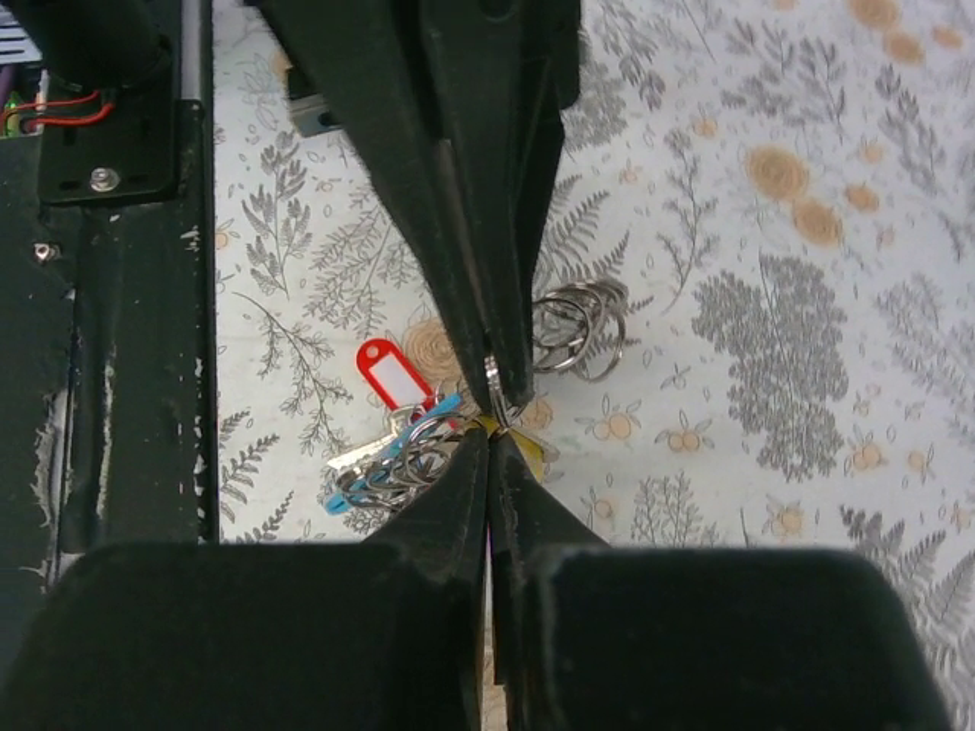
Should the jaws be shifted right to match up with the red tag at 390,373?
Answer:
nope
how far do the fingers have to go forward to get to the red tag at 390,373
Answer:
around 0.111m
